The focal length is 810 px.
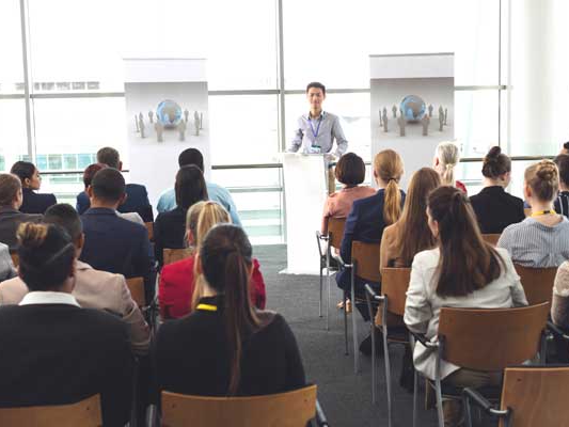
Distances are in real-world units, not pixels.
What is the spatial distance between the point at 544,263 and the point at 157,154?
16.8ft

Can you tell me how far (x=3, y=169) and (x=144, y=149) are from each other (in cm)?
269

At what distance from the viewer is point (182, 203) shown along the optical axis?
4.96 meters

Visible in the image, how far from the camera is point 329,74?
33.6 feet

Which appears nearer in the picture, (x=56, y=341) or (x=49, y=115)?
(x=56, y=341)

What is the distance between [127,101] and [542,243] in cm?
538

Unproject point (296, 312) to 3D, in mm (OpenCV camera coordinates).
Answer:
(96, 805, 6571)

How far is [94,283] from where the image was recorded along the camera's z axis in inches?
130

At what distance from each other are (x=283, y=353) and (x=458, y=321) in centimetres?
95

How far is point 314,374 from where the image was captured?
5.09 m

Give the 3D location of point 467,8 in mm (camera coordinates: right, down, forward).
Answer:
(2367, -2665, 10464)

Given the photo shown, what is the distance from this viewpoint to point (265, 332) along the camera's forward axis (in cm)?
260

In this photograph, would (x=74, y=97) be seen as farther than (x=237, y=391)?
Yes

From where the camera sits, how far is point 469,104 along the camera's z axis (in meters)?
10.7

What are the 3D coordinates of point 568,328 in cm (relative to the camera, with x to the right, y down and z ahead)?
(131, 53, 374)

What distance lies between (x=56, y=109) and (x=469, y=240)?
25.7 feet

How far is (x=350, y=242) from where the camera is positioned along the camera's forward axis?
17.0 ft

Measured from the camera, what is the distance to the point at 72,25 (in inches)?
392

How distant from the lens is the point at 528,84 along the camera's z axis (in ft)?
32.8

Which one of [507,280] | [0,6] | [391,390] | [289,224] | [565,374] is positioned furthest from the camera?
[0,6]

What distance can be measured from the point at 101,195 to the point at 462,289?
2034mm

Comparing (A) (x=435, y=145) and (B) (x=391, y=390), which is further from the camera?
(A) (x=435, y=145)

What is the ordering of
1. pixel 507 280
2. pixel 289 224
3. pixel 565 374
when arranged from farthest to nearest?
pixel 289 224 > pixel 507 280 > pixel 565 374
